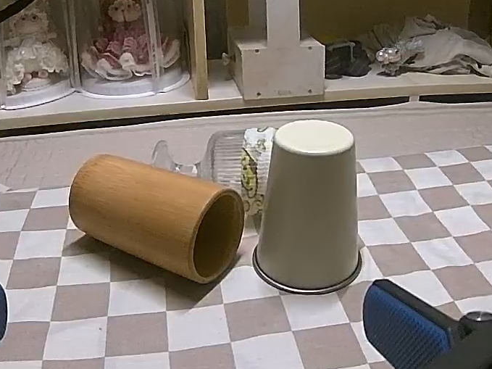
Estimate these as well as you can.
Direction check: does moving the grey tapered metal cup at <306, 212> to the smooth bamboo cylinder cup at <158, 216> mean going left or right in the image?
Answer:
left
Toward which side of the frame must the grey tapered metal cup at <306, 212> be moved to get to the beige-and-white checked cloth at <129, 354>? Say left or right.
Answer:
left
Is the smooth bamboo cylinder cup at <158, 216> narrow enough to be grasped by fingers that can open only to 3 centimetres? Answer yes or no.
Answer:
no
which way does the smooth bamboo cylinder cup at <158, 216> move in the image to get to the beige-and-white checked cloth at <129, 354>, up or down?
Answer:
down
